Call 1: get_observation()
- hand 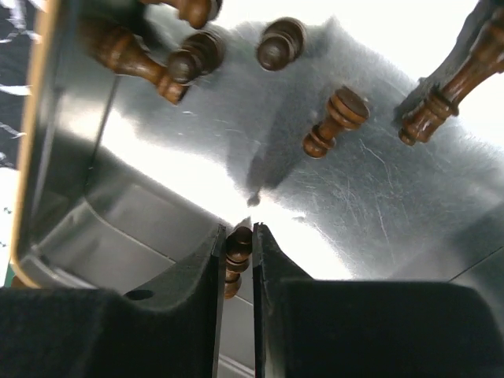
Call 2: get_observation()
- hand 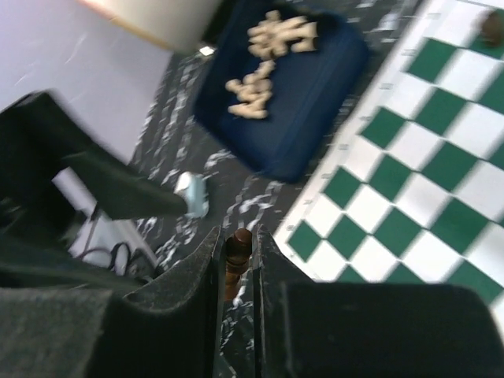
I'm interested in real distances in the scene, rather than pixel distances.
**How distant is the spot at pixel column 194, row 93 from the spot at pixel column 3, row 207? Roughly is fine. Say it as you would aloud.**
seventeen inches

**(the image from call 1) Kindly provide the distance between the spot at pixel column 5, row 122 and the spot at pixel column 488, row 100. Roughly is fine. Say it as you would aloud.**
nine inches

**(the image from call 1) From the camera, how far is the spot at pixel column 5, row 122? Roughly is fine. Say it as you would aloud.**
seven inches

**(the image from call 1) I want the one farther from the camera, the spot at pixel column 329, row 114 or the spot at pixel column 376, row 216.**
the spot at pixel column 376, row 216

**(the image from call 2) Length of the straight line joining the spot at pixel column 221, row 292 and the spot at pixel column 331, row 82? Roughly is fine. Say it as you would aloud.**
eleven inches

